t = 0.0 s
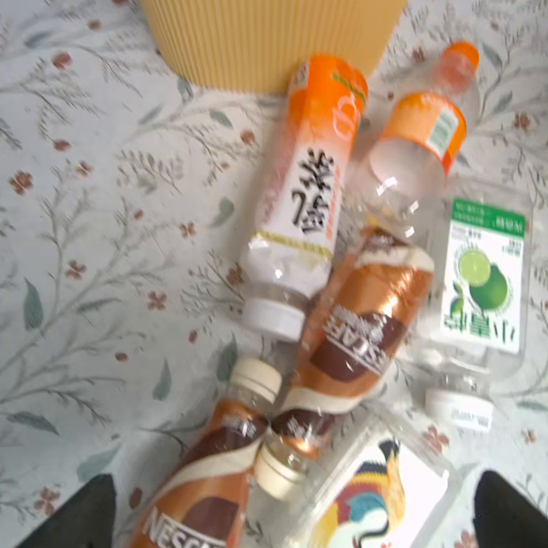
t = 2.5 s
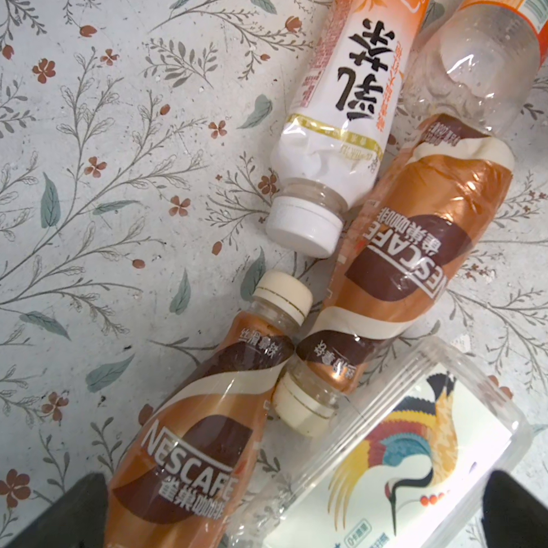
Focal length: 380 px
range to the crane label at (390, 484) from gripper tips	7.7 cm
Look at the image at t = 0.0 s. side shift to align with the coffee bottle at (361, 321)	4.2 cm to the right
